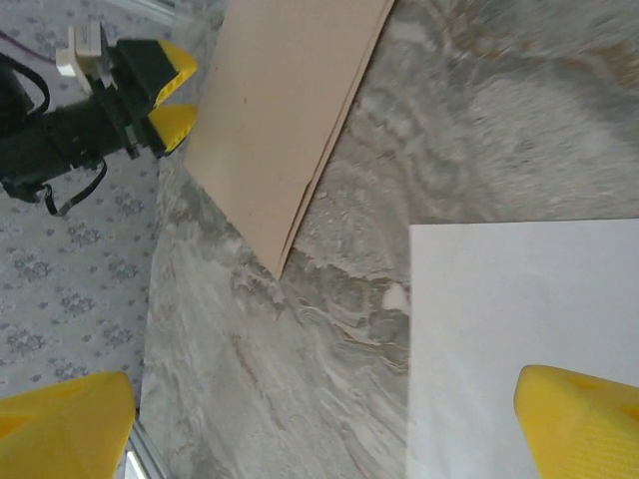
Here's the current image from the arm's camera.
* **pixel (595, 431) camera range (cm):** 7
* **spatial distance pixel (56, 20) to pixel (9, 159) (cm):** 40
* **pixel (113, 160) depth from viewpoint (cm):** 66
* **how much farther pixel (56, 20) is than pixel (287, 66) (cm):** 25
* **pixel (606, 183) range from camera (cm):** 15
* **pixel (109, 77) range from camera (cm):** 41
